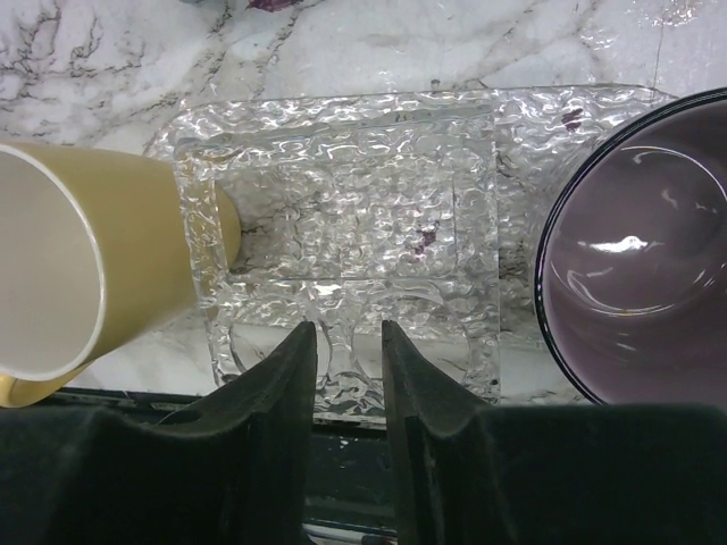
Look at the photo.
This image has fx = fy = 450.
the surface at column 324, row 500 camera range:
26.6 centimeters
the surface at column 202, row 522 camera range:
5.5 centimeters
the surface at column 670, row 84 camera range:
17.5 centimeters
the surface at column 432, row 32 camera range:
19.3 centimeters
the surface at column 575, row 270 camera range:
19.0 centimeters
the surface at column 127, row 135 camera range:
24.4 centimeters
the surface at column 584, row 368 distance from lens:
12.4 centimeters
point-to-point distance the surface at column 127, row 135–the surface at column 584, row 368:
25.0 centimeters
